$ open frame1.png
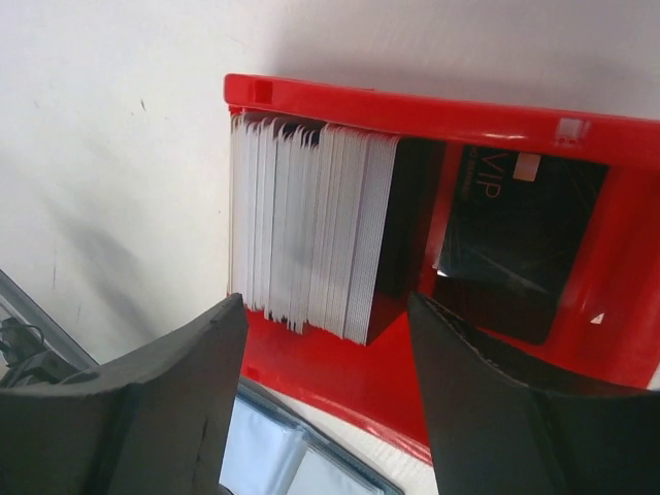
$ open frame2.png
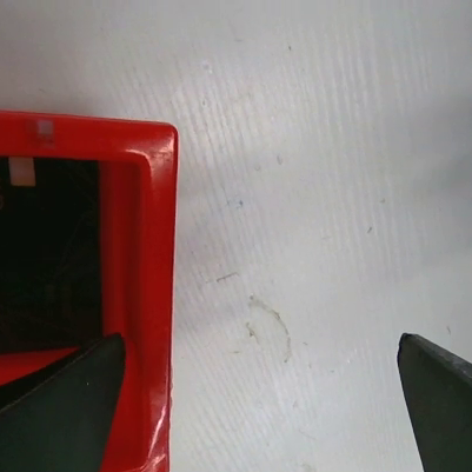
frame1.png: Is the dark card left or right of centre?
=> right
